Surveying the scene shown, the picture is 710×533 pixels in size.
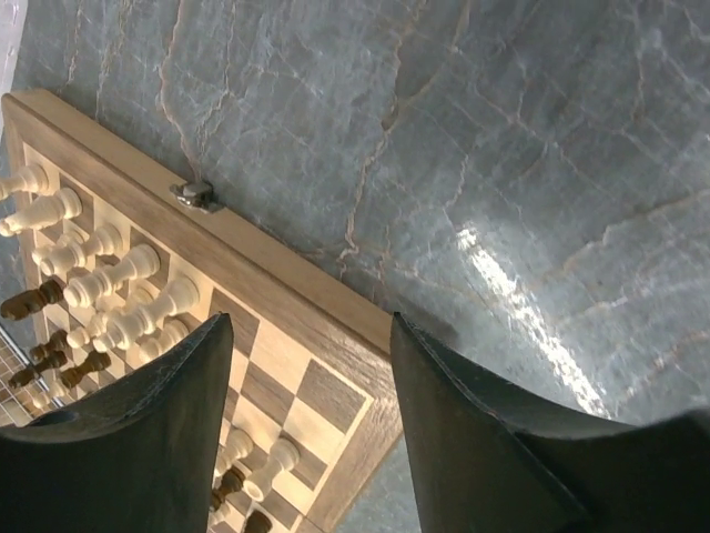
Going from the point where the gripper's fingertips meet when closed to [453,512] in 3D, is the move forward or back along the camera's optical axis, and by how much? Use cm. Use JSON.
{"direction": "back", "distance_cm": 6.5}

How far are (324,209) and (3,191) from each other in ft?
0.621

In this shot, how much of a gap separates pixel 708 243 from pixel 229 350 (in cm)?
14.4

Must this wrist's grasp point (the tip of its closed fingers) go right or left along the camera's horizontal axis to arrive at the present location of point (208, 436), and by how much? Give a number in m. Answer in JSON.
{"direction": "left", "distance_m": 0.021}

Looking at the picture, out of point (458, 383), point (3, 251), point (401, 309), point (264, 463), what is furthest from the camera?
point (3, 251)

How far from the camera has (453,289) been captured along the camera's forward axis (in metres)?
0.197

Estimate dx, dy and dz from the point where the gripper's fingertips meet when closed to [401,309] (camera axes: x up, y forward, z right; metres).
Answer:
(-0.001, 0.066, 0.034)

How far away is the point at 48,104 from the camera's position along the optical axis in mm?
259

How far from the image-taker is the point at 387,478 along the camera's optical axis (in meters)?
0.268

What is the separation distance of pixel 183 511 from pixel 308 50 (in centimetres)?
16.1

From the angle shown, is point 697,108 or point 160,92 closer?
point 697,108

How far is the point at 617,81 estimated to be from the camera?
14.2 centimetres

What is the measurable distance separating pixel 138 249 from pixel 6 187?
9.1 centimetres

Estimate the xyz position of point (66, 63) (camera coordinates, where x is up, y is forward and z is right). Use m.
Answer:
(0.115, 0.257, -0.164)

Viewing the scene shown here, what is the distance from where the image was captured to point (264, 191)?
224mm

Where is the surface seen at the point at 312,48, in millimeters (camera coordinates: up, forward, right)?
(84, 182, -17)

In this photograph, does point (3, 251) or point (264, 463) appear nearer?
point (264, 463)

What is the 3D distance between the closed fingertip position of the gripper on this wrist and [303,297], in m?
0.061

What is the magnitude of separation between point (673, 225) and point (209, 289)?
19.1 centimetres

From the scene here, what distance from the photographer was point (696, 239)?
14.9 cm

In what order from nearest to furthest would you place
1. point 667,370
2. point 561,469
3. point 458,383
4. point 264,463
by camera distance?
point 561,469 → point 458,383 → point 667,370 → point 264,463

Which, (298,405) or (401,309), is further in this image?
(298,405)

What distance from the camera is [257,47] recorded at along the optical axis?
193 mm

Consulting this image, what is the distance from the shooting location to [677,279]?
0.512ft

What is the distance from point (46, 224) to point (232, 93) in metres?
0.137

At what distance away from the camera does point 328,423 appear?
23.2 cm

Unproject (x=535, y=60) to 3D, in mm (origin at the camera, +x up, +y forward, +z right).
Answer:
(63, 149, 54)
